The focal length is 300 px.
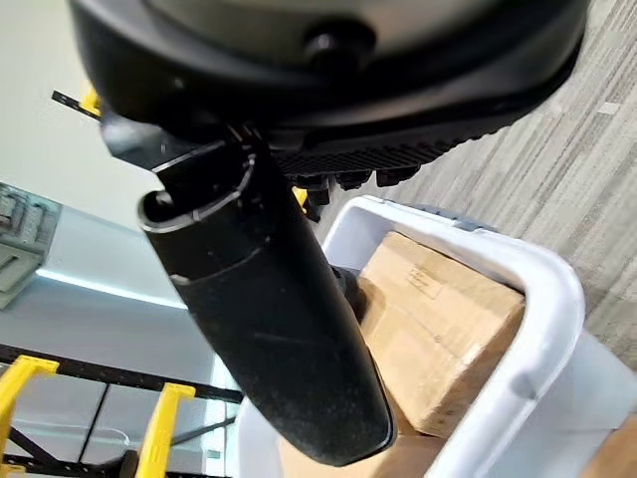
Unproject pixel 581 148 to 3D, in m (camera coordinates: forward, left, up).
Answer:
(0.684, -0.613, 0.228)

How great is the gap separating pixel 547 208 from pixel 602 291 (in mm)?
226

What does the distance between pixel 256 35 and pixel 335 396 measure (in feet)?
0.238

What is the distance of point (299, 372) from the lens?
0.216ft

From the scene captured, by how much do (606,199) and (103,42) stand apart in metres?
0.847

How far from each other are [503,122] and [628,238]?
74.0 cm

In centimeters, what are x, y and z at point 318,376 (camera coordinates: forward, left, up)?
(6.7, 0.0, -2.9)

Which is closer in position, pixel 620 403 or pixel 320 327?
pixel 320 327

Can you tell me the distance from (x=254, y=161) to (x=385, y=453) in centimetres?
43.3

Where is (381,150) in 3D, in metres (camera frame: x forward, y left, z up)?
(0.068, -0.015, 0.022)

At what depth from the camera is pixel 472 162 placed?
0.955 meters

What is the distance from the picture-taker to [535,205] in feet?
2.399

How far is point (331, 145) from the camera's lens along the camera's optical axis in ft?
0.207

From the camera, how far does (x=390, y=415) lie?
0.284ft

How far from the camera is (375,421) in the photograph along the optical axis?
7.9cm

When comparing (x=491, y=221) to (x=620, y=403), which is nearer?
(x=620, y=403)

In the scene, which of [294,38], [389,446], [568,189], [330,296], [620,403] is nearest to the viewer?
[294,38]

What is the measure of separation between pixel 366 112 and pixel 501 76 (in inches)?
0.90

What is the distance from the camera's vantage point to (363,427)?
0.252 ft

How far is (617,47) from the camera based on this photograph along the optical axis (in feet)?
2.237

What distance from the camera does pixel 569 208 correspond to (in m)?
0.663

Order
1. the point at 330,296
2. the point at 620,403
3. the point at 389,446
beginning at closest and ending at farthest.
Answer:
the point at 330,296 → the point at 389,446 → the point at 620,403

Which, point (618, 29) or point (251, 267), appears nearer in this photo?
point (251, 267)
